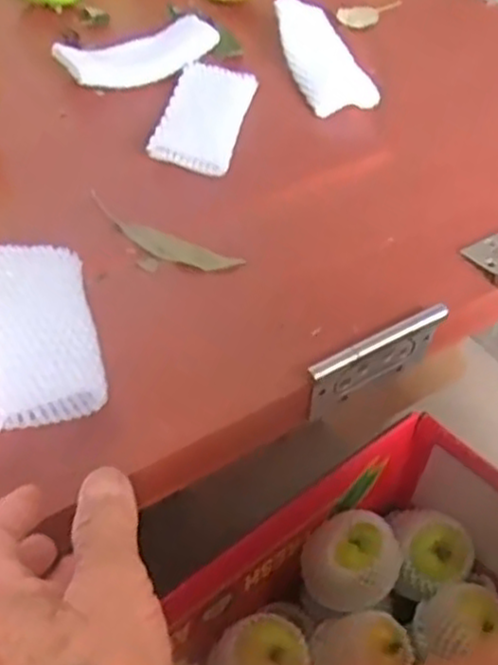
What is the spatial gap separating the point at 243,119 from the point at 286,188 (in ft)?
0.241

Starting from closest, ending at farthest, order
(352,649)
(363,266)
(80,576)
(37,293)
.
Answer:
(80,576)
(37,293)
(363,266)
(352,649)

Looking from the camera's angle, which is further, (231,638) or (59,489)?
(231,638)

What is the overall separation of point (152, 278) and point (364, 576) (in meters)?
0.273

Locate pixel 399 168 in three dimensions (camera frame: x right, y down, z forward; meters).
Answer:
(0.114, -0.122, 0.574)

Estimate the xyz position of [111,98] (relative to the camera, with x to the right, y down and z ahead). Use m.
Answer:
(-0.102, -0.174, 0.613)

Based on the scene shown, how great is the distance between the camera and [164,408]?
410mm

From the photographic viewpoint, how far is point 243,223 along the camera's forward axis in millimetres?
521

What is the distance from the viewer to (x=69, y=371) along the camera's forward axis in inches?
15.60

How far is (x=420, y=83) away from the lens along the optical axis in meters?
0.602

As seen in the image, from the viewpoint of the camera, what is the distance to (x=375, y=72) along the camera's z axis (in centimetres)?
64.3

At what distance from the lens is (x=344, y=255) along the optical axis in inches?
19.55

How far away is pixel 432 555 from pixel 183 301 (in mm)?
307

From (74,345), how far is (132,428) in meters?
0.054

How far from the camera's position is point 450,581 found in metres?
0.577

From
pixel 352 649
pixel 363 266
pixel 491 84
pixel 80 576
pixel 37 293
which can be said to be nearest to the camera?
pixel 80 576

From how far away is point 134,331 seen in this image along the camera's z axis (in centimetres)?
44.0

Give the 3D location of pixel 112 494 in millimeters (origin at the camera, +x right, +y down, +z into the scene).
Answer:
(-49, 59, 271)

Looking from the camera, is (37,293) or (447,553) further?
(447,553)

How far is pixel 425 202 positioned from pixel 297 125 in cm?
12.1

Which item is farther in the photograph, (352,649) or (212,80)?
(212,80)

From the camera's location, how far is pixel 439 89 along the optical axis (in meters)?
0.592

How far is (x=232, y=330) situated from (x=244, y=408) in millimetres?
59
